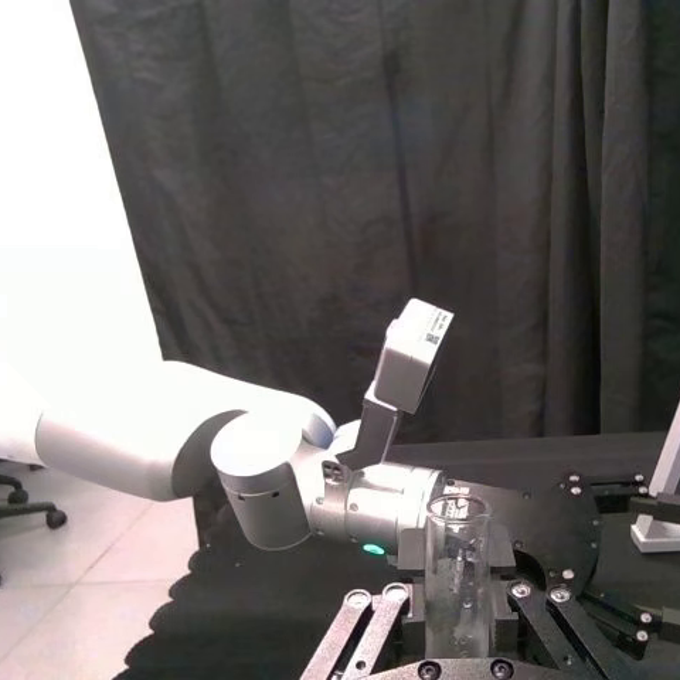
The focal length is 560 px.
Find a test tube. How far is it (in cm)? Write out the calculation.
Location: (458, 567)
Edge pixels: (425, 576), (489, 576)
Size in pixels = 489 - 425 = 64 px
True size ~ 1.7 cm
Depth = focal length * true size / size in pixels = 560 * 1.7 / 64 = 14.9 cm
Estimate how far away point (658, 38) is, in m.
0.735
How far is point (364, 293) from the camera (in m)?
1.187
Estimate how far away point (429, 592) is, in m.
0.147
